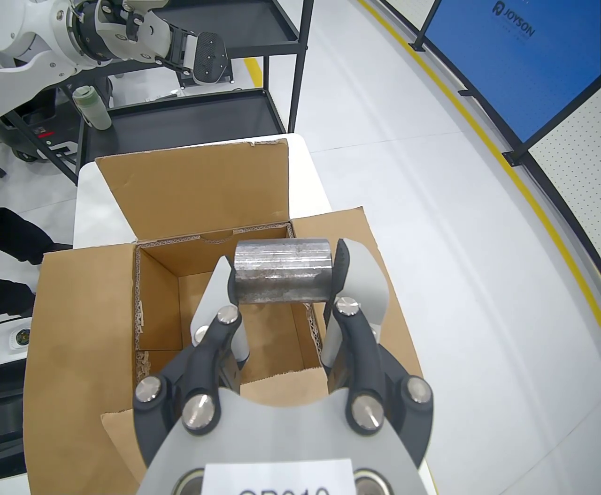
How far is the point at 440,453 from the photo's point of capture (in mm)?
888

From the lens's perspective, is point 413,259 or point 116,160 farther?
point 413,259

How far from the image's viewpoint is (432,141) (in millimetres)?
1552

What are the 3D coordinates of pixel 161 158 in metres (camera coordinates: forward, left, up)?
(0.254, 0.151, 0.106)

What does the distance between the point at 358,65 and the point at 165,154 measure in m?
2.22

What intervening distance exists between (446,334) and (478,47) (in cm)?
227.4

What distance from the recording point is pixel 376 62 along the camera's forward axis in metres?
1.83

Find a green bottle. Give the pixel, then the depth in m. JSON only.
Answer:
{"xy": [90, 109], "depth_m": 0.757}

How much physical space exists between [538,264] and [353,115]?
59.82 inches

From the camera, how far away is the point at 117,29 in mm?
213

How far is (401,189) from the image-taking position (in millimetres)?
1358

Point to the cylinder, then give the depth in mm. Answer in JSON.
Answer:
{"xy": [281, 271], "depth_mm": 111}

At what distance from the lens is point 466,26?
160.6 cm

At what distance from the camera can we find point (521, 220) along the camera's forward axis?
139.3 centimetres

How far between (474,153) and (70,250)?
221.0 centimetres

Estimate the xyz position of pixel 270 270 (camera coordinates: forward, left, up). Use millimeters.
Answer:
(111, 11, -10)

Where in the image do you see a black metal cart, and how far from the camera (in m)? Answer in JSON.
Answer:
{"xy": [187, 117], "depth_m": 0.887}

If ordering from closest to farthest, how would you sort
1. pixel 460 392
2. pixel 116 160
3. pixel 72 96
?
pixel 116 160 → pixel 72 96 → pixel 460 392

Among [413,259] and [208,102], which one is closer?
[208,102]

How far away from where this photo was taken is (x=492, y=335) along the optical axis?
1.09 m
